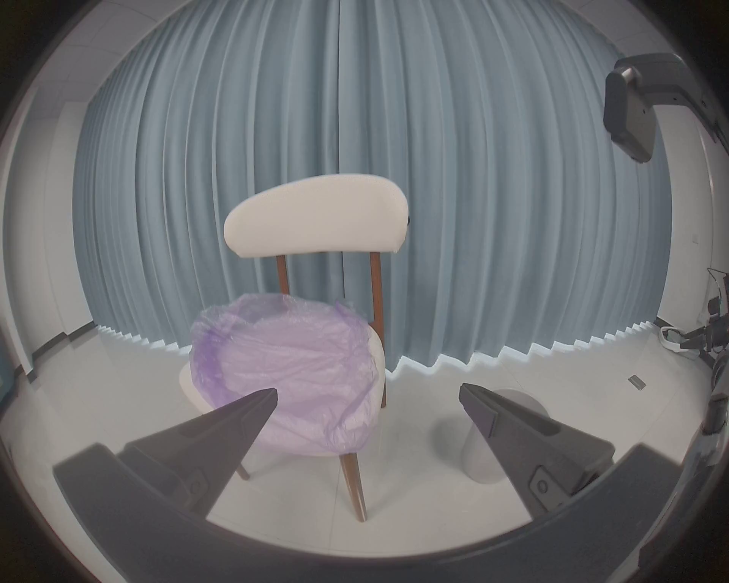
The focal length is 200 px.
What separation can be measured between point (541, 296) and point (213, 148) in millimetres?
1611

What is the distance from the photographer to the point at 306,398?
263 mm

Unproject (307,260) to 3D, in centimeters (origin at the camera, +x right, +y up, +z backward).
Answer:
(-22.2, 12.1, -75.9)

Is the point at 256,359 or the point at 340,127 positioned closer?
the point at 256,359

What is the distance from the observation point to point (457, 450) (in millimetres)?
511

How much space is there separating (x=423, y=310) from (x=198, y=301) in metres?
1.173

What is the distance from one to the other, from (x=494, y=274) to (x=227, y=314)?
39.36 inches

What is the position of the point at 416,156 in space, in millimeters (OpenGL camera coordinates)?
(201, 517, -652)

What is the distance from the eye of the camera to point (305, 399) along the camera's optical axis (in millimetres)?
262

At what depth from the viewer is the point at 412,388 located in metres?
0.808

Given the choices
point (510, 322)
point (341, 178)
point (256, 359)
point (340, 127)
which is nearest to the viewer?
point (256, 359)

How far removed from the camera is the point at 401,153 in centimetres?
63.4

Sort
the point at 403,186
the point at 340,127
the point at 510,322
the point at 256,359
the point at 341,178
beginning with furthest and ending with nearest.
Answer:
the point at 510,322, the point at 403,186, the point at 340,127, the point at 341,178, the point at 256,359

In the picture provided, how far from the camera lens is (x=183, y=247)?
0.768m

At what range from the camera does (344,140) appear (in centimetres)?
58.4

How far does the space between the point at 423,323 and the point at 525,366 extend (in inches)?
24.99

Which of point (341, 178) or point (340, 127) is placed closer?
point (341, 178)

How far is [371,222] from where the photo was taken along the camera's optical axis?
1.329 ft

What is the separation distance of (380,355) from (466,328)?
64.4cm

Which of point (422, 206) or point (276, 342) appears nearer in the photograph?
point (276, 342)

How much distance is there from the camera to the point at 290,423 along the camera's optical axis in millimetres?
220

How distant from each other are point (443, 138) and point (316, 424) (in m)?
0.873

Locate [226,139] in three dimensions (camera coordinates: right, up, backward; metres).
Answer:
(-0.552, 0.614, -0.565)
